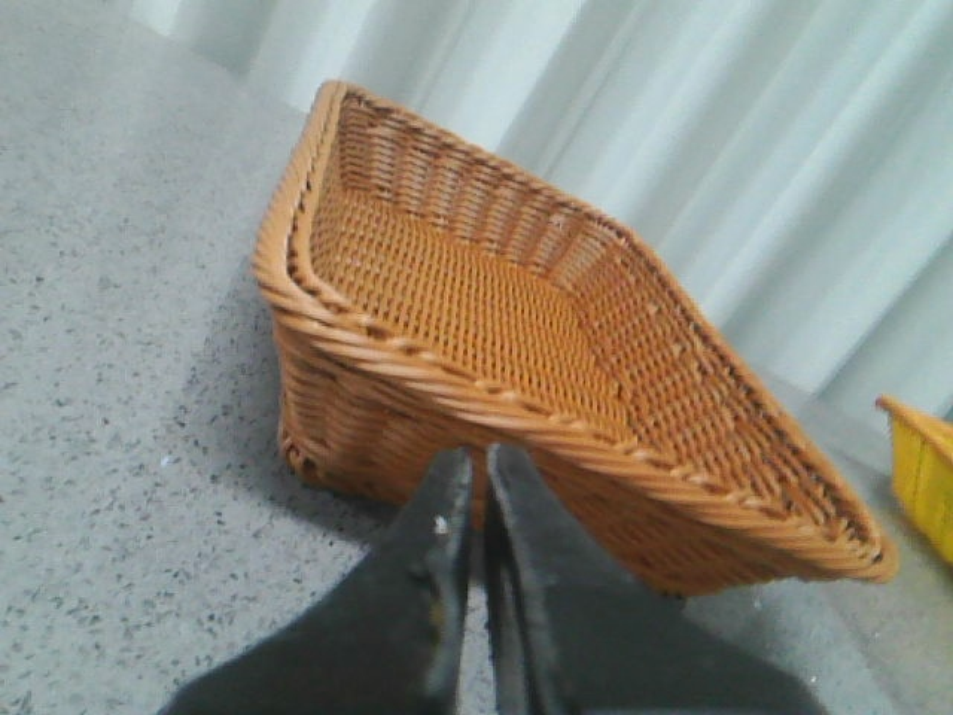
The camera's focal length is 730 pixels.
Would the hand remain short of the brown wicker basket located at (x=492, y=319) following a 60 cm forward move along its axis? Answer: No.
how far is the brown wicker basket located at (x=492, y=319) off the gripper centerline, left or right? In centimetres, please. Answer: Right 1.2 cm.
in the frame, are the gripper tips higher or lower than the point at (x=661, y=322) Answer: Lower.
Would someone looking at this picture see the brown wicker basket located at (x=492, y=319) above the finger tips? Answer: Yes.
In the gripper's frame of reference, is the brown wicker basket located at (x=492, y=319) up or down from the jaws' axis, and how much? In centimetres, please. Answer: Down 6.2 cm.
